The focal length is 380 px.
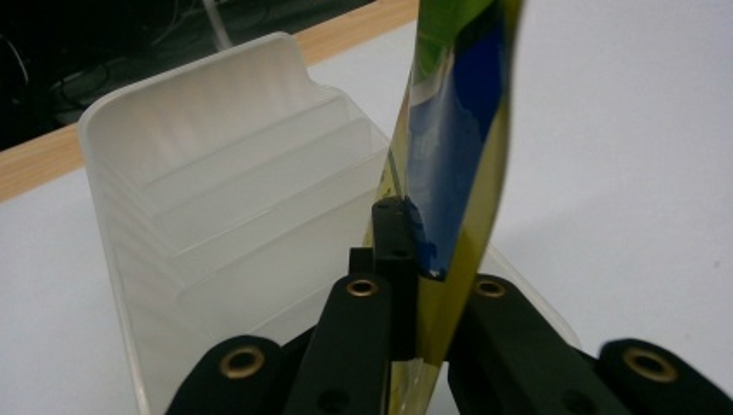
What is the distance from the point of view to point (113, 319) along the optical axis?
0.732 ft

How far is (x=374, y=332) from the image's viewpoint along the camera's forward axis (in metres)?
0.06

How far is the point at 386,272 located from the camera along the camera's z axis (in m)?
0.08

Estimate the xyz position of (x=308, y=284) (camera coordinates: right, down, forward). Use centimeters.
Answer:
(-3.4, 4.5, 22.0)

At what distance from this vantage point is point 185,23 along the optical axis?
1.55m

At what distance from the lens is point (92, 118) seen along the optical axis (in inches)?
7.32

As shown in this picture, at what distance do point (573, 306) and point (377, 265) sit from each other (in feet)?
0.58

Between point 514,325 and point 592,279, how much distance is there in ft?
0.62

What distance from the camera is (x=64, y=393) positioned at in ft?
0.66

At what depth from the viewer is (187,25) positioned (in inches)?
61.20

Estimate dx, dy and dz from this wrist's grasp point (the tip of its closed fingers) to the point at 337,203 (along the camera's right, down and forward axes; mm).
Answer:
(-29, -11, 136)

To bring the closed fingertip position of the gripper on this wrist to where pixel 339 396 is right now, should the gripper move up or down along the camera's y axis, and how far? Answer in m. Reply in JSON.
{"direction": "down", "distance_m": 0.018}

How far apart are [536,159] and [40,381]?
336 millimetres

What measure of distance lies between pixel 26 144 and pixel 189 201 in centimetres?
25.6

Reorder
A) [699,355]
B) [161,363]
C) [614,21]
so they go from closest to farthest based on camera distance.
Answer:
1. [161,363]
2. [699,355]
3. [614,21]

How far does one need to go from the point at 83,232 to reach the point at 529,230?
0.30 m

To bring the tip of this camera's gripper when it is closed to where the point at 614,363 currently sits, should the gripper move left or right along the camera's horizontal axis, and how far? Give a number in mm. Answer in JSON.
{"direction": "right", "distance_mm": 28}

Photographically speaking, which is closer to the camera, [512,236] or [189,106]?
[189,106]

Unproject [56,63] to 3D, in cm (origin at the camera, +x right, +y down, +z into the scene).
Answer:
(-116.6, -54.4, 139.8)

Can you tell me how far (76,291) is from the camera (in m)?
0.23

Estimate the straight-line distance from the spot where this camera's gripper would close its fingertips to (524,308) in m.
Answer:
0.05

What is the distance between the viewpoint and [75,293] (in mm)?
234

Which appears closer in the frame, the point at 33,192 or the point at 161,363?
the point at 161,363

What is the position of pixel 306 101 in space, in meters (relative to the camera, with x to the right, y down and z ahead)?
(-0.040, -0.072, 0.253)

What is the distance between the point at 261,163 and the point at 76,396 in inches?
6.44

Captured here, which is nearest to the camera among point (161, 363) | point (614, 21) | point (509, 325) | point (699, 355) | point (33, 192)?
point (509, 325)

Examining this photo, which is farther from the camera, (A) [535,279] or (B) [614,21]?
(B) [614,21]
